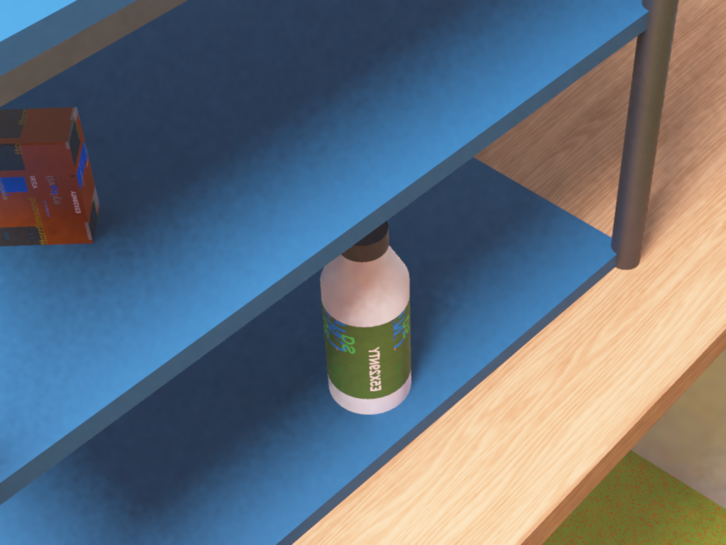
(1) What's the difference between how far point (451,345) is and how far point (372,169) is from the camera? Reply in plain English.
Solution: In this image, point (451,345) is behind point (372,169) by roughly 0.179 m.
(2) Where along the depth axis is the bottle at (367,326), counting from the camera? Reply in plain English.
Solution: Measured from the camera, the bottle at (367,326) is 0.815 m away.
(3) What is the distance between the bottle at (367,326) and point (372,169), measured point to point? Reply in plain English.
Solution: Going straight from the bottle at (367,326) to point (372,169) covers 0.119 m.
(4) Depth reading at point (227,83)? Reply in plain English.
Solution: The camera's distance to point (227,83) comes out to 0.787 m.
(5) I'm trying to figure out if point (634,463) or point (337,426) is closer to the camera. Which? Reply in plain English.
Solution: Of point (634,463) and point (337,426), the camera is closer to point (337,426).
